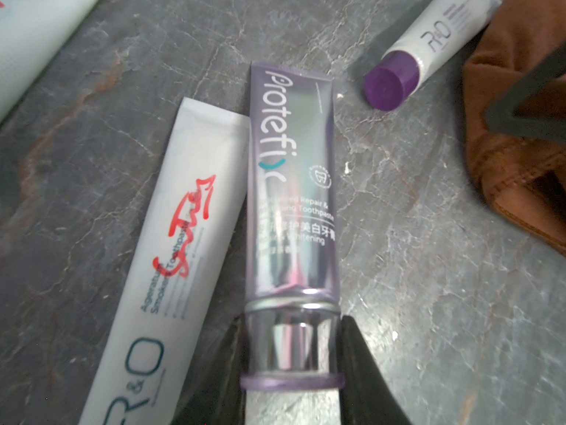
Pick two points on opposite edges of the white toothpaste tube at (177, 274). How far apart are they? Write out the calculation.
Physical span ≈ 3.6 cm
Opposite edges: (132, 260), (214, 286)
Span in pixels = √((214 - 132)² + (286 - 260)²) = 86 px
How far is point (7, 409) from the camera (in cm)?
10.3
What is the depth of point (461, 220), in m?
0.16
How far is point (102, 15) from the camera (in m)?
0.14
